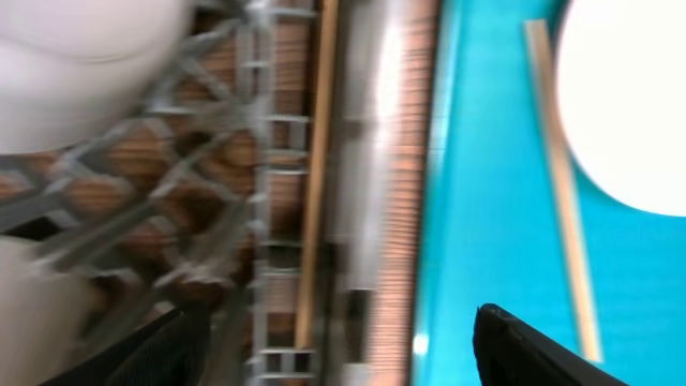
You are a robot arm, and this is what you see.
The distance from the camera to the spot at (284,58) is 0.191 m.
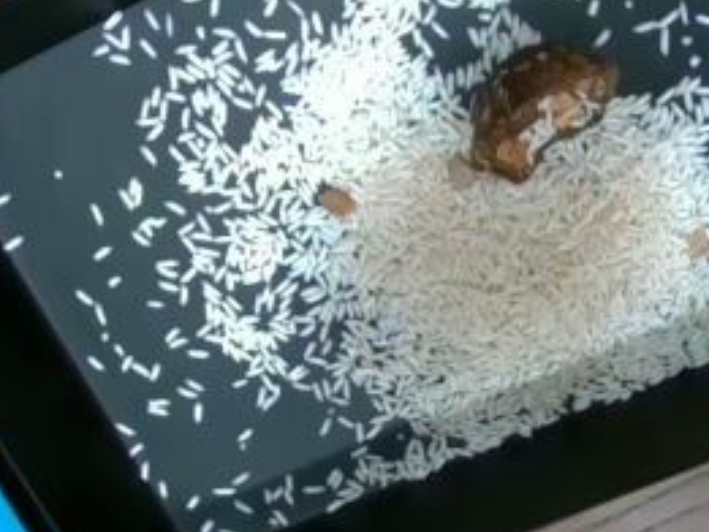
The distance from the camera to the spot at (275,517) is 0.294 m.
